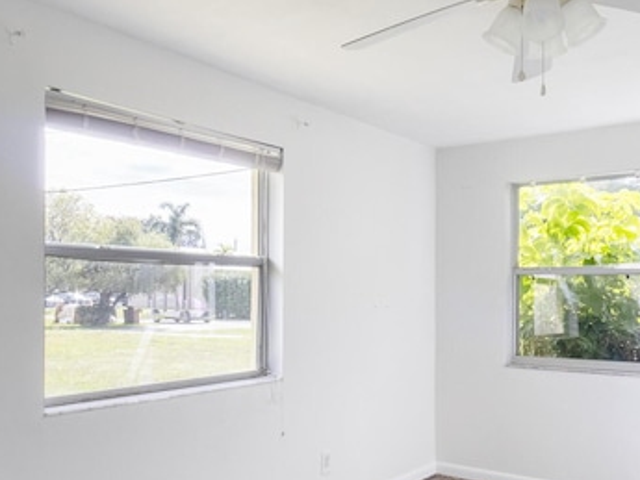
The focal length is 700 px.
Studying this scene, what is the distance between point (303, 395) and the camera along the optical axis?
3745 millimetres

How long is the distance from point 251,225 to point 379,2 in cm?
148

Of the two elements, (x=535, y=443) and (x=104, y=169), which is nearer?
(x=104, y=169)

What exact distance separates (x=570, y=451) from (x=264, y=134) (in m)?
2.72

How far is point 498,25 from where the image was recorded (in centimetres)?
204

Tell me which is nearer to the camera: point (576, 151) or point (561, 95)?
point (561, 95)

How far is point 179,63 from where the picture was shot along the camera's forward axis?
314cm

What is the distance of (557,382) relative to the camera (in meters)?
4.38

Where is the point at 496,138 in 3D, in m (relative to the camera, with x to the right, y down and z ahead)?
(1.18, -0.68, 4.64)

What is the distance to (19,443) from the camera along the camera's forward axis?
2515 millimetres

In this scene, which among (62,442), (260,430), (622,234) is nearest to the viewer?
(62,442)

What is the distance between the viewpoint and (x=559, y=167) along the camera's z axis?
4460 mm

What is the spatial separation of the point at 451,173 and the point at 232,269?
6.79ft

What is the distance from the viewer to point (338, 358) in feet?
13.2

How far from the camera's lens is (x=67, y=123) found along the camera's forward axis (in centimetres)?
276

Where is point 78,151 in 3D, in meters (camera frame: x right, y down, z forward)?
(-0.95, -0.35, 2.85)

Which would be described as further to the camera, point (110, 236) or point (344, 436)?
point (344, 436)

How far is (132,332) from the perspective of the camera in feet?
9.84

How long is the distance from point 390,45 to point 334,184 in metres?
1.24

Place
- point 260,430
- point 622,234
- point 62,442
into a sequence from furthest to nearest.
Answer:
1. point 622,234
2. point 260,430
3. point 62,442

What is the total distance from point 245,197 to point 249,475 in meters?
1.37

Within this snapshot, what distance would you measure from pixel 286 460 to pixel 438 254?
1.97m

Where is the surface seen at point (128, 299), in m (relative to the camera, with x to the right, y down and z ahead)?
(-0.79, 0.25, 2.98)
